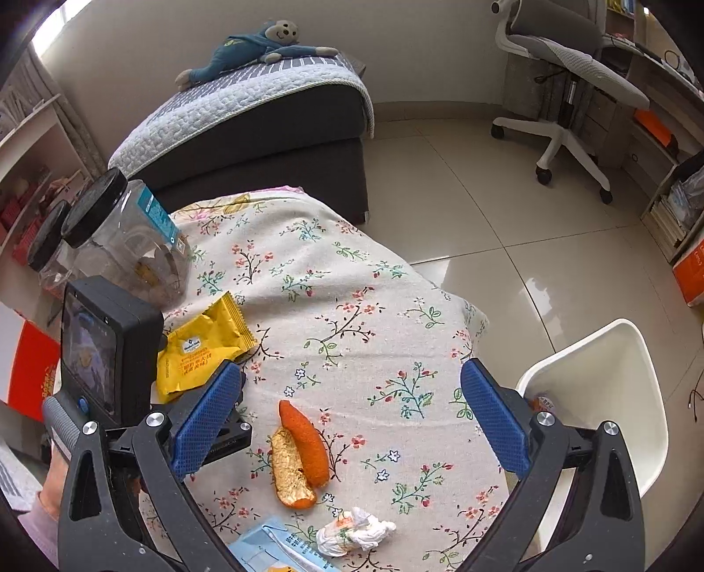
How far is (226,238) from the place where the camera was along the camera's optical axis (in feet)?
0.970

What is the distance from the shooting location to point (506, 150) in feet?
2.680

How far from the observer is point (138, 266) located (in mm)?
213

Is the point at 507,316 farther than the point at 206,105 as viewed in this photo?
Yes

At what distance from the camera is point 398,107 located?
3.077 feet

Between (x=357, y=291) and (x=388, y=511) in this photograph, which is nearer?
(x=388, y=511)

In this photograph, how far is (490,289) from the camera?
0.530m

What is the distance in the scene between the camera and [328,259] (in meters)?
0.286

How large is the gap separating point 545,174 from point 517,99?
1.578ft

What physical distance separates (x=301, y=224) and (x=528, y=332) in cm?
48.2

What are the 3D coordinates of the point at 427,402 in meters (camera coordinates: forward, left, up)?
(0.192, -0.059, -0.089)

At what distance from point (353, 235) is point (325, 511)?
0.290 meters

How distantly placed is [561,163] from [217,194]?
3.975 ft

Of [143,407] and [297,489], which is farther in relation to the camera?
[297,489]

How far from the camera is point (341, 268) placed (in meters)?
0.275

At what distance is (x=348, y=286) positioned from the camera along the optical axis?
256mm

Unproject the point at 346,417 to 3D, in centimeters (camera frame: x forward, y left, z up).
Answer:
(19.4, 0.4, -10.0)

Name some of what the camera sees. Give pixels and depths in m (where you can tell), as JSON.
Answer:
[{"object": "crumpled tissue", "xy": [352, 530]}, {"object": "floral-clothed counter", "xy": [352, 308], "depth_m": 0.248}]
